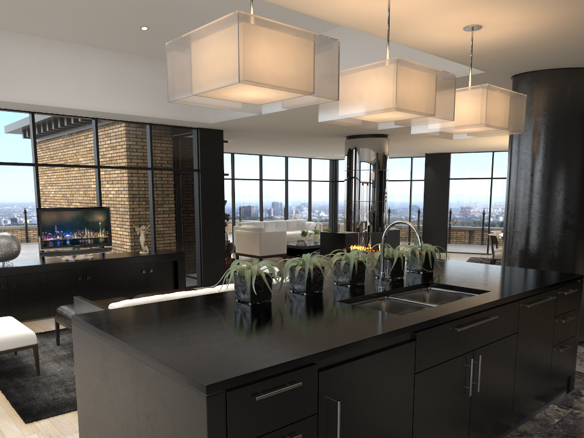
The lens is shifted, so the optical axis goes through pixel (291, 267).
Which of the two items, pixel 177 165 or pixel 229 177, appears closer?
pixel 177 165

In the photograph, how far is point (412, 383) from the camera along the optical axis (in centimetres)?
225

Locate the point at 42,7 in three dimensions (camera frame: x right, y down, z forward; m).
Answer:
(-2.83, -2.95, 5.71)

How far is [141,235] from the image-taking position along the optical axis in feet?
24.8

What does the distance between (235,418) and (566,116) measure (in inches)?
171

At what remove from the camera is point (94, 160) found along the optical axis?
24.6 ft

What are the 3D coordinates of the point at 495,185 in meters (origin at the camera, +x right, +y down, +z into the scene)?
(5.40, -2.16, 13.33)

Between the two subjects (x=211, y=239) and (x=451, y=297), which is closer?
(x=451, y=297)

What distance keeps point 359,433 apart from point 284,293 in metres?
1.05

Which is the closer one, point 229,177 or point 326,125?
point 326,125

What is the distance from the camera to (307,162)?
15.7 meters

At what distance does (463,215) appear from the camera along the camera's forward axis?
13802 mm

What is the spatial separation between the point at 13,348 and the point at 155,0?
4259 millimetres

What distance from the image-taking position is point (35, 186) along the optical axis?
6.98 meters

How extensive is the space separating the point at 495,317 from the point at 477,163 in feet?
38.9

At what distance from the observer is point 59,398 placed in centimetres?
401

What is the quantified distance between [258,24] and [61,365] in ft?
13.2

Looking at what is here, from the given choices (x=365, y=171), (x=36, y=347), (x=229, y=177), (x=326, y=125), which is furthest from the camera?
(x=229, y=177)

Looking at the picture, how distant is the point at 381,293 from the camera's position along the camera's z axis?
294cm

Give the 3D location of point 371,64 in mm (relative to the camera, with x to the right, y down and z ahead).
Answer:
(407, -1039, 2576)

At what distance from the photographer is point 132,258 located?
23.7ft

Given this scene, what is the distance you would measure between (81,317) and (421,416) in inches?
64.5

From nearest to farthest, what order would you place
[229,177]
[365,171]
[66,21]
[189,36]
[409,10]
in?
[189,36] → [409,10] → [66,21] → [365,171] → [229,177]
